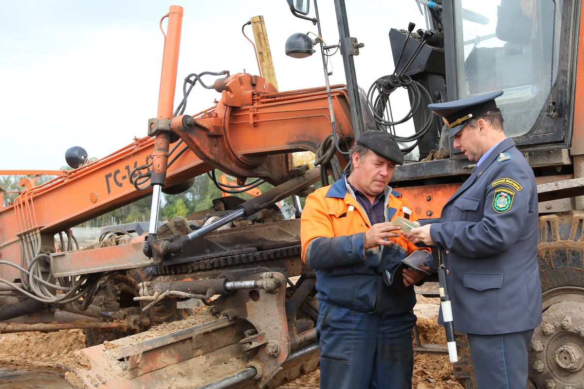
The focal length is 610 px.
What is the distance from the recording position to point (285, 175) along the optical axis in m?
5.56

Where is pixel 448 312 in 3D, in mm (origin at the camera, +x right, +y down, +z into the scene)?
(679, 511, 2648)

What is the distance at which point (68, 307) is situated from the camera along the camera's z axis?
5.84m

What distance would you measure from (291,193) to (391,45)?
67.8 inches

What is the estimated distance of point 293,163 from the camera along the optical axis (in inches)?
224

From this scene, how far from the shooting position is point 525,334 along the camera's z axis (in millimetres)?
2594

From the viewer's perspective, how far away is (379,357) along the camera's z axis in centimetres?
297

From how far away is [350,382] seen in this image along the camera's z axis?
114 inches

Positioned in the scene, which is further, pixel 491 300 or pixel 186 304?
pixel 186 304

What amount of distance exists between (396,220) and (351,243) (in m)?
0.23

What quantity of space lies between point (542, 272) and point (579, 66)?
1.11 m

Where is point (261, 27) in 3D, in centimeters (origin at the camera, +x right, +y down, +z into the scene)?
(-32, -173, 634)

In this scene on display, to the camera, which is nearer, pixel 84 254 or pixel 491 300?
pixel 491 300

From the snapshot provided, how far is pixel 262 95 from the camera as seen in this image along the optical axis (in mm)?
4957

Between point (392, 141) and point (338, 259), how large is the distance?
0.69 m

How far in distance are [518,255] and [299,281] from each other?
230cm

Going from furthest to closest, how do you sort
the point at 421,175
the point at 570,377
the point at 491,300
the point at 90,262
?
the point at 90,262 > the point at 421,175 > the point at 570,377 > the point at 491,300

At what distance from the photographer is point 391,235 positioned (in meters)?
2.75

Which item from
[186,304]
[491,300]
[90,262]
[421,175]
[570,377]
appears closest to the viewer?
[491,300]

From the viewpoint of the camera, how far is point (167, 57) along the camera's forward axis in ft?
15.8

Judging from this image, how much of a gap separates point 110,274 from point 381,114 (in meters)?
2.96

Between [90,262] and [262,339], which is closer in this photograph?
[262,339]

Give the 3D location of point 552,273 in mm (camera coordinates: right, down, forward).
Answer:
(1366, 415, 3207)
